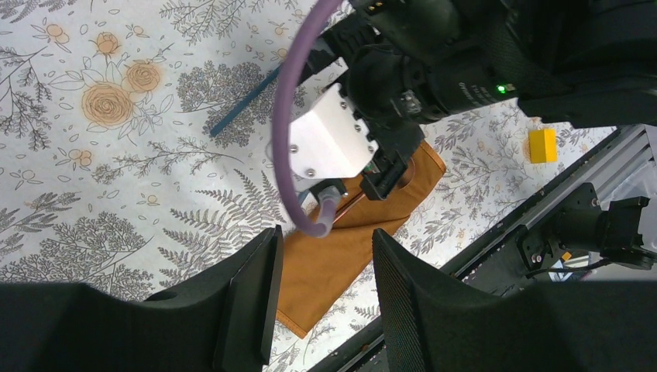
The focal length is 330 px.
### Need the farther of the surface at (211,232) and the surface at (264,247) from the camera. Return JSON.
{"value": "surface at (211,232)"}

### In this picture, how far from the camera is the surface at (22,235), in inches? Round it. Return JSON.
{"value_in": 11}

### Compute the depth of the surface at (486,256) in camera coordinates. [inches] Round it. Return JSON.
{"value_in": 19}

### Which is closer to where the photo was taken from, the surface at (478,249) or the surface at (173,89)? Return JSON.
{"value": "surface at (173,89)"}

